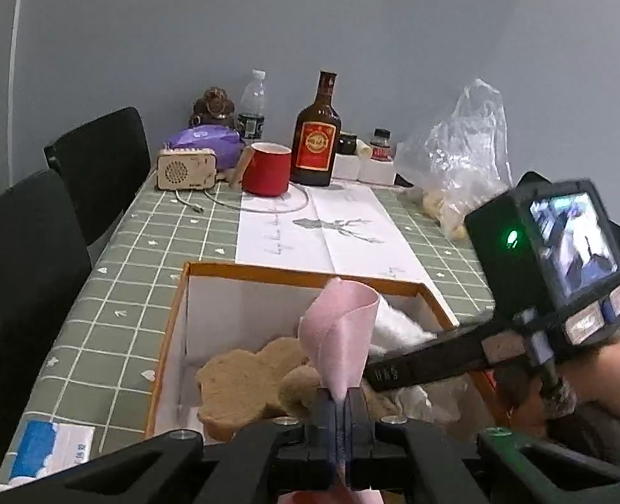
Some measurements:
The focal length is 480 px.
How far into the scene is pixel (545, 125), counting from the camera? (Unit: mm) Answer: 1204 millimetres from the camera.
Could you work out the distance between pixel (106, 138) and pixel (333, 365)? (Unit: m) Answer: Approximately 0.793 metres.
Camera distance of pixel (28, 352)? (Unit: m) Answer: Approximately 0.407 metres.
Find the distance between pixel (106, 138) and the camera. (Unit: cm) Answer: 79.0 centimetres, roughly.
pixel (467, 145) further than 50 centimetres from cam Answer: yes
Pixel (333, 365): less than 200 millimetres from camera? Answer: yes
